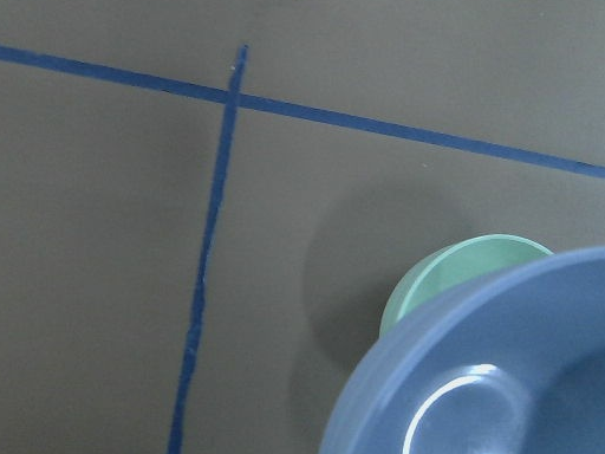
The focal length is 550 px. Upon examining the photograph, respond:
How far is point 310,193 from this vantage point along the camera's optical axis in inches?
15.70

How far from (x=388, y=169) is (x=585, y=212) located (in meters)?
0.177

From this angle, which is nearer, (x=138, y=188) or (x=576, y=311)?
(x=576, y=311)

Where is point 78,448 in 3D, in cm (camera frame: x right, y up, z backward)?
(-14.7, -14.6, -35.6)

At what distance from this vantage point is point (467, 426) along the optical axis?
0.215m

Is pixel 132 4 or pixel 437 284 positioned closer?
pixel 132 4

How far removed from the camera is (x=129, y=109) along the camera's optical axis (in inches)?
14.38

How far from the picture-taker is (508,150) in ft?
1.453

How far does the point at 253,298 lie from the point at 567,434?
8.74 inches

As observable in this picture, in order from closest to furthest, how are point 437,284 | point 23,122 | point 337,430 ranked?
point 337,430
point 23,122
point 437,284

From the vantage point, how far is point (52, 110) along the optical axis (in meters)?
0.352

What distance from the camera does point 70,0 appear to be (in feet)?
1.164

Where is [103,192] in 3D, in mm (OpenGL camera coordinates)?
(-133, 23, -361)

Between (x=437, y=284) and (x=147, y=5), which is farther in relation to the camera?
(x=437, y=284)

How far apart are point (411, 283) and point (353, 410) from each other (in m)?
0.219

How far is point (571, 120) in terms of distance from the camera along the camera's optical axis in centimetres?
45.9

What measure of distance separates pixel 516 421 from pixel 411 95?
0.267 metres

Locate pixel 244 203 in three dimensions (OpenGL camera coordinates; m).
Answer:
(-0.041, 0.016, -0.386)

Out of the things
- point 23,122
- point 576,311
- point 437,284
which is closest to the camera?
point 576,311

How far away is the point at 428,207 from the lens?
0.424 meters

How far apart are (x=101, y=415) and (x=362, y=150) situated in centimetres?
25.9

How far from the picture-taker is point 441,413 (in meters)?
0.215

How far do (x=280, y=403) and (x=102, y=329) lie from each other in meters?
0.135
